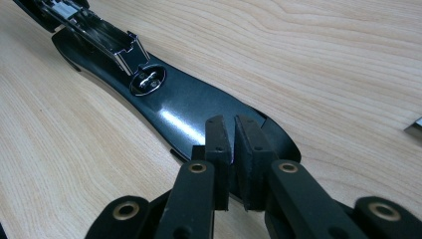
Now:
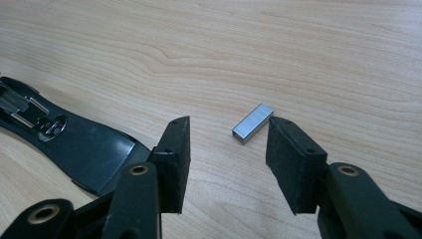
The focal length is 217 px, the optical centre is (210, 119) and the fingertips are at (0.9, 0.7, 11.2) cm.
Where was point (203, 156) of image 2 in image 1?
[355, 152]
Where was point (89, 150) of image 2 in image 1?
[195, 116]
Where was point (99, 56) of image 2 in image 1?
[193, 2]
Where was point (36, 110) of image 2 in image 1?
[139, 53]
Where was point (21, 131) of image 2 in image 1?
[110, 78]
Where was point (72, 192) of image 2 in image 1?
[164, 163]
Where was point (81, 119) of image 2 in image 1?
[183, 74]
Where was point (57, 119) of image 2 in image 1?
[153, 71]
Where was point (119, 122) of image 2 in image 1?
[226, 86]
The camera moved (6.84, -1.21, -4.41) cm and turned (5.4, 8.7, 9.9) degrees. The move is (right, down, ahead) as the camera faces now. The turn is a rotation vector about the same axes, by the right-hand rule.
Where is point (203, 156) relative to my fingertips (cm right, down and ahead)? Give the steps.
In image 1: (355, 152)
Lens distortion: small
With the camera's turn undone = (355, 152) rotated by (-5.4, -8.7, -9.9) degrees = (318, 148)
Disparity in x = 318 - 203 = 115 px
Pixels from centre = 318 - 210 = 108 px
Depth = (focal length * move right - pixels from centre * move ahead) / disparity = (217 * 6.84 - 108 * (-4.41)) / 115 = (1484.28 - (-476.28)) / 115 = 1960.56 / 115 = 17.0 cm
Right of the camera = (x - centre x) * depth / focal length = (203 - 210) * 17.0 / 217 = -0.5 cm
Down from the camera = (y - centre y) * depth / focal length = (156 - 119) * 17.0 / 217 = 2.9 cm
From the fingertips = (right, down, depth) - fingertips = (-0.5, 2.9, 17.0) - (0.9, 0.7, 11.2) = (-1.4, 2.2, 5.8) cm
Would closing now pinch that exact spot? no
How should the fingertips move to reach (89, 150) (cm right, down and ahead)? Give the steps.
In image 1: (195, 116)
Lens distortion: small
With the camera's turn undone = (195, 116) rotated by (-5.4, -8.7, -9.9) degrees = (163, 142)
Disparity in x = 163 - 89 = 74 px
Pixels from centre = 163 - 210 = -47 px
Depth = (focal length * move right - pixels from centre * move ahead) / disparity = (217 * 6.84 - (-47) * (-4.41)) / 74 = (1484.28 - 207.27) / 74 = 1277.01 / 74 = 17.3 cm
Right of the camera = (x - centre x) * depth / focal length = (89 - 210) * 17.3 / 217 = -9.6 cm
Down from the camera = (y - centre y) * depth / focal length = (150 - 119) * 17.3 / 217 = 2.5 cm
From the fingertips = (right, down, depth) - fingertips = (-9.6, 2.5, 17.3) - (0.9, 0.7, 11.2) = (-10.5, 1.8, 6.1) cm
Would closing now pinch that exact spot? no
